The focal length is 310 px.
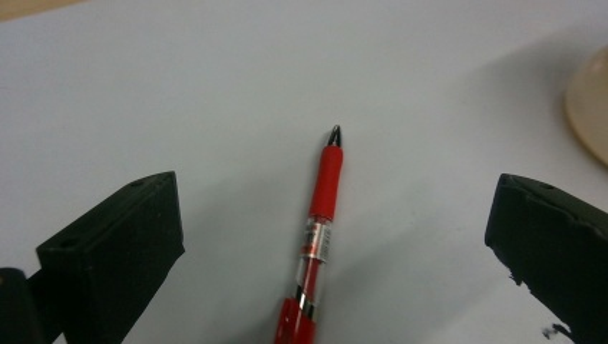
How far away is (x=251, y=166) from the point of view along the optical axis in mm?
163

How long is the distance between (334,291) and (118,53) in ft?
0.643

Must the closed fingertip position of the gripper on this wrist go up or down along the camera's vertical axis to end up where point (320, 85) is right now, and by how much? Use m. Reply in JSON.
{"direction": "up", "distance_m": 0.061}

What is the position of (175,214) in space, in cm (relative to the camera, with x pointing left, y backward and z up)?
(3.6, -8.6, -1.2)

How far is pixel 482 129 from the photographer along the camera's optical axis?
18.2cm

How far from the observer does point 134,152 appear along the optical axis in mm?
164

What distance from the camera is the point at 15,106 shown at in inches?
6.91

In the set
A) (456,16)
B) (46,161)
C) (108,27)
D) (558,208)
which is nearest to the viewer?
(558,208)

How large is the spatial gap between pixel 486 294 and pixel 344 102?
0.401 feet

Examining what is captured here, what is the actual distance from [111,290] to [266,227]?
88 mm

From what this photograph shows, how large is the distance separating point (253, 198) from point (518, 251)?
0.361 ft

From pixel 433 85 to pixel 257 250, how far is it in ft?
0.488

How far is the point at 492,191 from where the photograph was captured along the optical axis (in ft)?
0.531

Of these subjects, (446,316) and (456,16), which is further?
(456,16)

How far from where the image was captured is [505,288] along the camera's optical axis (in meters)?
0.138

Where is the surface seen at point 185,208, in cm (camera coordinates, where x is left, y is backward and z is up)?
(5.7, -15.0, -1.7)

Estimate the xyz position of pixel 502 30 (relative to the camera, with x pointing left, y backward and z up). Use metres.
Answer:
(-0.147, -0.228, 0.105)

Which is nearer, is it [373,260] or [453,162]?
[373,260]

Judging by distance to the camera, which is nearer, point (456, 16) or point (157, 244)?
point (157, 244)

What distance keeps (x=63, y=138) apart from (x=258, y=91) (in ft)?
0.358

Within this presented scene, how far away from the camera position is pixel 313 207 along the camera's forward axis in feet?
0.479

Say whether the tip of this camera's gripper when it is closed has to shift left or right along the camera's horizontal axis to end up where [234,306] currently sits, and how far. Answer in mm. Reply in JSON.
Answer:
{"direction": "left", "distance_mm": 39}

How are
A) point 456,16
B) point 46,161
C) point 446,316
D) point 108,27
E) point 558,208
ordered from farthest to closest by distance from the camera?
point 456,16
point 108,27
point 46,161
point 446,316
point 558,208

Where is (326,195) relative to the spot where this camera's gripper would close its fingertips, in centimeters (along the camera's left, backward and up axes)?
(-0.1, -3.4, -0.4)

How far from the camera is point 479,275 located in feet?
0.461

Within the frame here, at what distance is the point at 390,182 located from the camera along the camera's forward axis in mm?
162

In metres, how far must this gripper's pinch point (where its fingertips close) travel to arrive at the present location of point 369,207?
0.048
